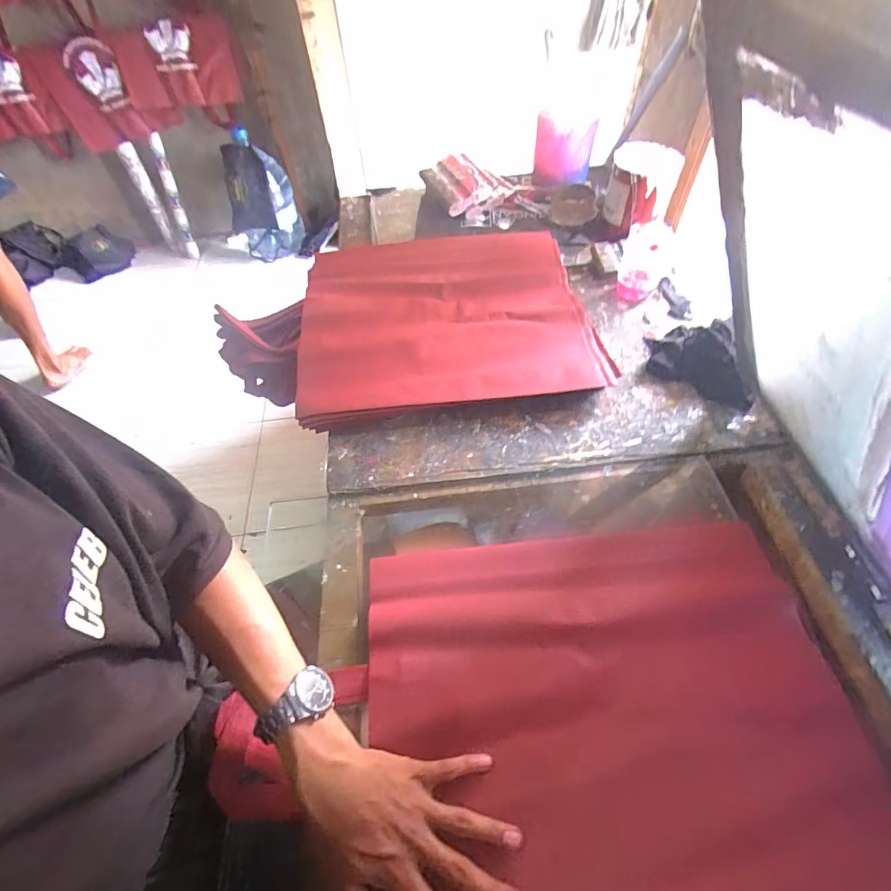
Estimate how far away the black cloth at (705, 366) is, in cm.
67.6
